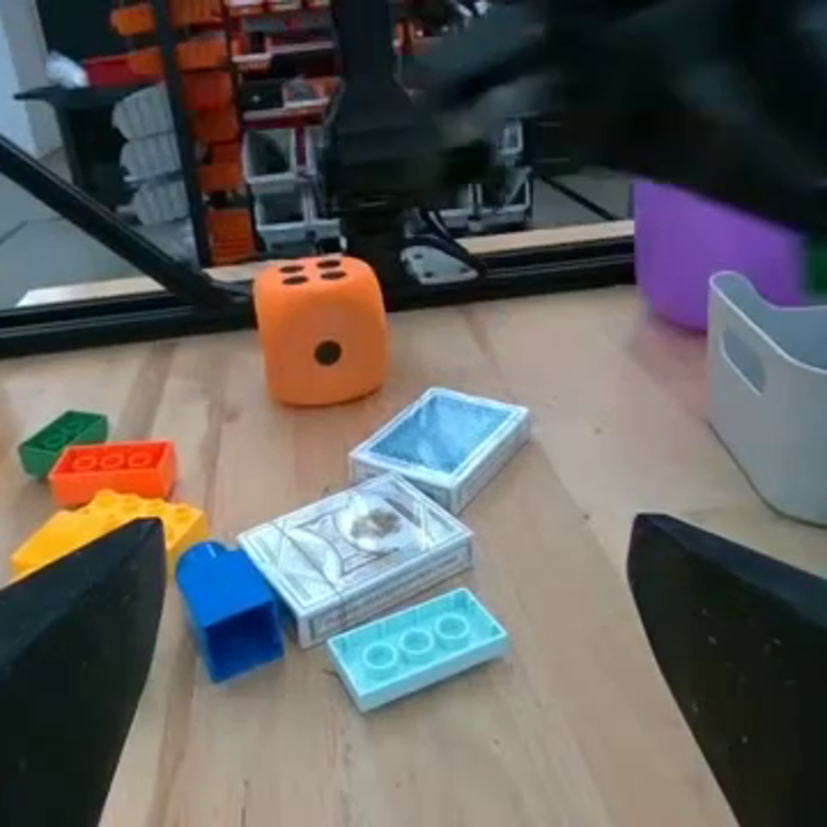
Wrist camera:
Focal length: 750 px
- To get the green brick located at (79,428) onto the purple bucket located at (697,240), is the required image direction down or up?
(1) up
(2) down
- 1
- Which direction must the purple bucket located at (697,240) be moved, horizontally, to be centred in the photograph?
(1) left
(2) right
- 1
- left or right: which way does the smaller blue brick located at (221,582) go to reach the green brick located at (79,428)?
(1) left
(2) right
- 1
- Is the smaller blue brick located at (221,582) narrow enough for the jaws at an opening of 0.02 m?
(1) Yes
(2) No
- 2
- In terms of the image's left and right, which way does the green brick located at (79,428) go to reach the orange die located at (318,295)?
(1) right
(2) left
- 1
